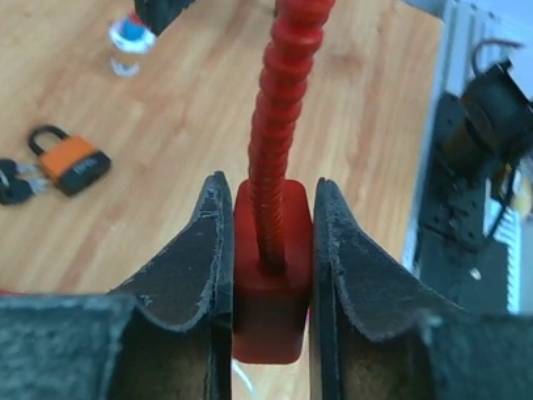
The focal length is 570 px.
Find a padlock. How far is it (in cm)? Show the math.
Pixel: (76, 163)
Edges: (47, 176), (82, 137)
Size in pixels = √((82 - 47)² + (176 - 137)²) = 52 px
True size ≈ 4.4 cm
Distance from the camera = focal length × true size / size in pixels = 570 × 4.4 / 52 = 48.2 cm
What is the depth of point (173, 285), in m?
0.080
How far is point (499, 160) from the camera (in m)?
0.568
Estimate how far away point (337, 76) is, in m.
0.669
